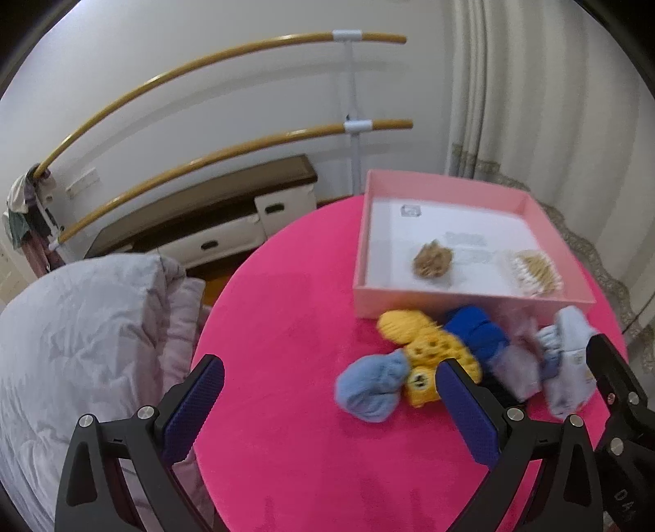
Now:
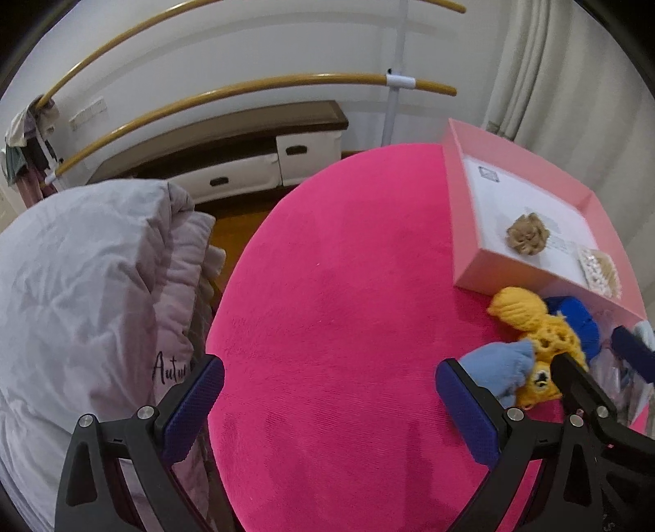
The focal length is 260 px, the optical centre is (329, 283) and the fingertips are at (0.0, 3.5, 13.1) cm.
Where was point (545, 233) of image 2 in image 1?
[446, 255]
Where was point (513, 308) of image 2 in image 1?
[388, 327]
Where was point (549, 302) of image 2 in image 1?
[445, 314]
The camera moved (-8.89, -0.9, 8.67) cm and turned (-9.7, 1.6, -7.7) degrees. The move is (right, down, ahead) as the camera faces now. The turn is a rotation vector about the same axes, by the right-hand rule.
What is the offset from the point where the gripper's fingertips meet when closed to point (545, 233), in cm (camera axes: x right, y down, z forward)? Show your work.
Match in image 1: (446, 255)
Lens distortion: too large to triangulate
Depth ≈ 20.2 cm
Right of the camera ≈ 23.0 cm
Down from the camera ≈ -5.3 cm
Offset = (right, down, depth) − fingertips = (23.0, -5.3, 20.2) − (0.0, 3.5, 13.1) = (23.0, -8.8, 7.1) cm
Between the fingers? no
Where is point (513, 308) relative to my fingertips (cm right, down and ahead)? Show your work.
Match in image 1: (388, 327)
Lens distortion: too large to triangulate
Depth ≈ 16.2 cm
Right of the camera ≈ 14.1 cm
Down from the camera ≈ 1.9 cm
Offset = (right, down, depth) − fingertips = (14.1, 1.9, 16.2) − (0.0, 3.5, 13.1) = (14.1, -1.6, 3.1) cm
Between the fingers? no
